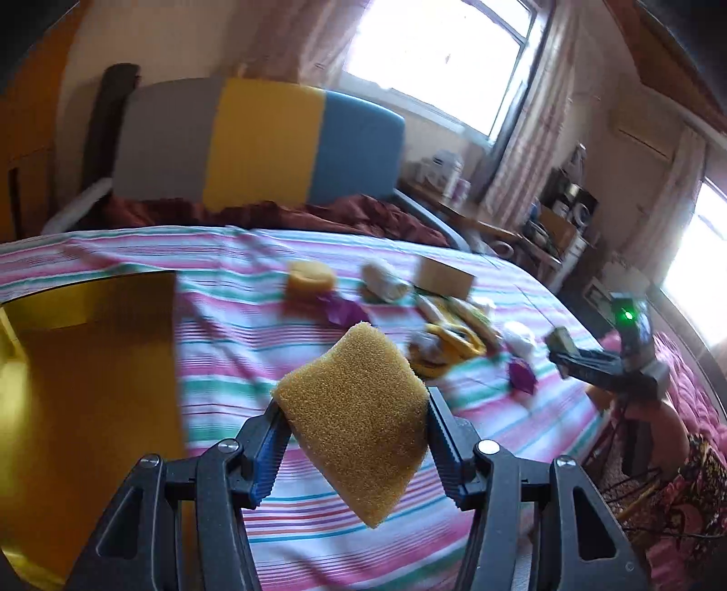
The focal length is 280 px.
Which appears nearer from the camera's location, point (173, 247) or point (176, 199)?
point (173, 247)

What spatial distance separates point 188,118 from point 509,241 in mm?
1493

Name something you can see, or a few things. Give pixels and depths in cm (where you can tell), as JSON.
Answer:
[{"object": "gold box", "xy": [91, 387]}, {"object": "yellow sponge", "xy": [358, 436], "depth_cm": 9.5}, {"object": "striped bedsheet", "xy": [317, 522], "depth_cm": 15.0}]

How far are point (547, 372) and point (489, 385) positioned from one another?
0.163 m

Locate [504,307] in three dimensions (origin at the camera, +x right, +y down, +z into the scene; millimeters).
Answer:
(302, -21, 517)

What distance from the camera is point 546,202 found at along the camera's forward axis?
188.0cm

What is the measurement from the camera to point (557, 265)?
1541mm

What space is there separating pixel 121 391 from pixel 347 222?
0.598 m

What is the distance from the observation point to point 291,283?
1.013 feet

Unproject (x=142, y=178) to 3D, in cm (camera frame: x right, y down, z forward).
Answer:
(-72.3, -46.9, 64.8)

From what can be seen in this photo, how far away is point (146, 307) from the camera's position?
9.04 inches

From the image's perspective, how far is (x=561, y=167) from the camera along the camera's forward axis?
4.518 ft

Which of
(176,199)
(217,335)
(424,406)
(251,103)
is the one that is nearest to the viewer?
(424,406)

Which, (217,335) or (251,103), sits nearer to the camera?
(217,335)

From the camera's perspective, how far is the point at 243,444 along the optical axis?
0.076 meters

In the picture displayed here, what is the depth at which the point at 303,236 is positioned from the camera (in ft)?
1.586

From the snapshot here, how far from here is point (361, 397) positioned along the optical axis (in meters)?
0.102

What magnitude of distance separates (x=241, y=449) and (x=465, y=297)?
16.76 inches
